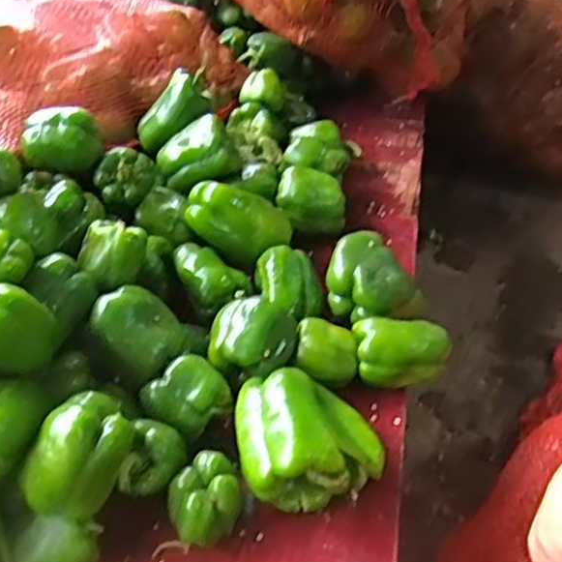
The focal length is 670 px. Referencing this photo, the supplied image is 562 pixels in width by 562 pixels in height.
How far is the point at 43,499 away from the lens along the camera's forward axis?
19.80 inches

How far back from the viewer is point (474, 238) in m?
1.284

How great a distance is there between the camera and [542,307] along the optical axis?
1138 mm

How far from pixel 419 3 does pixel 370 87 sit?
20.5cm

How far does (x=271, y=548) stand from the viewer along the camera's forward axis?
22.15 inches

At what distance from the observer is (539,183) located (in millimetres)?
1346

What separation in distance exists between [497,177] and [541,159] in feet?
0.278

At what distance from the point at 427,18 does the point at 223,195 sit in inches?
17.93

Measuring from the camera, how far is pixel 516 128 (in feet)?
4.391

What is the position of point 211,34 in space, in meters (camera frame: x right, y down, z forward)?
(-0.102, -0.363, 0.955)

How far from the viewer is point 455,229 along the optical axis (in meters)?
1.296

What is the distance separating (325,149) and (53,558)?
57.2 cm

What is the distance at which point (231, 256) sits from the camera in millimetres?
764

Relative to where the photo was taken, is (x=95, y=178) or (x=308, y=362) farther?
(x=95, y=178)

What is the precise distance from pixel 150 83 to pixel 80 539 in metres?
0.601

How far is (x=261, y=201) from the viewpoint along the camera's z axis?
0.768 meters

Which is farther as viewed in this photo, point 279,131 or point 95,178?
point 279,131

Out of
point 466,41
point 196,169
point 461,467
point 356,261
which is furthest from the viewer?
point 466,41

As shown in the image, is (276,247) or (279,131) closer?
(276,247)

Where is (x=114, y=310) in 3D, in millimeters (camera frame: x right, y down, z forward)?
(-153, 27, 604)

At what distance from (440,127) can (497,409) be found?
1.993 feet

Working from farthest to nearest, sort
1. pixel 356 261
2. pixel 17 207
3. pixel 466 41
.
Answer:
pixel 466 41 → pixel 356 261 → pixel 17 207

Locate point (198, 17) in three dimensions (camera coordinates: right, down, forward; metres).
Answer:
(-0.121, -0.388, 0.955)
